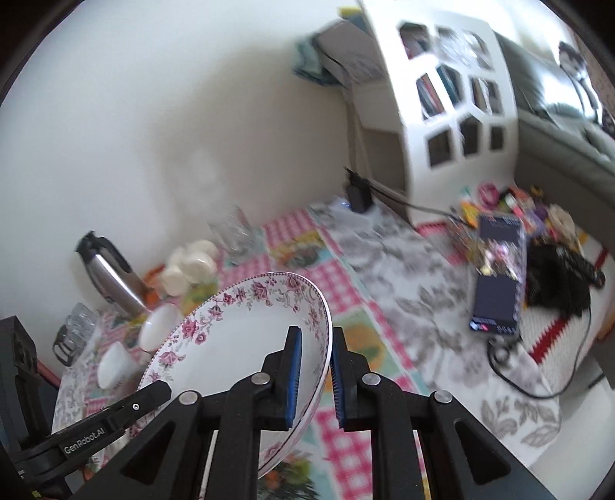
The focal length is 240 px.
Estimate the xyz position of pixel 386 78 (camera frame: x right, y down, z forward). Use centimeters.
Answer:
(12.1, -31.1, 27.2)

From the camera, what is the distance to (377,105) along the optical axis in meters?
0.401

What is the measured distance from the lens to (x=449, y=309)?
290 millimetres

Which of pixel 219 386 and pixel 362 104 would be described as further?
pixel 362 104

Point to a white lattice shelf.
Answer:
[457, 85]

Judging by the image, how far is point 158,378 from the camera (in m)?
0.161

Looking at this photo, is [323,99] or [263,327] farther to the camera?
[323,99]

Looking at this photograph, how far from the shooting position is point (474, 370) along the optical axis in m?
0.218

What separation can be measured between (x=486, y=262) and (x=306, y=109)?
55.3cm

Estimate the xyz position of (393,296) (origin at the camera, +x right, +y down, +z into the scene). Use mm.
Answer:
(124, 38, 343)

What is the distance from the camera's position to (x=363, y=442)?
20.8 centimetres

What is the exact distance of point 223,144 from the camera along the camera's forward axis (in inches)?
20.61

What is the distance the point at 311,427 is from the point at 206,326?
171 millimetres

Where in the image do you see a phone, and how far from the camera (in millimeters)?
[498,273], 235 millimeters

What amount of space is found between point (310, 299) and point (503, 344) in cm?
26.7

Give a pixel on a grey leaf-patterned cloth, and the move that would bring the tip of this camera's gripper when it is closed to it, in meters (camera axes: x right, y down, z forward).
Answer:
[404,269], offset (0.152, -0.039, 0.243)

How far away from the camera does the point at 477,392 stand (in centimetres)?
19.8

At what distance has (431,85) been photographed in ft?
0.951

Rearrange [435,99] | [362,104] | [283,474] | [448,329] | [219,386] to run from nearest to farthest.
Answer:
[219,386], [283,474], [448,329], [435,99], [362,104]

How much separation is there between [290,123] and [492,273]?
0.569 meters
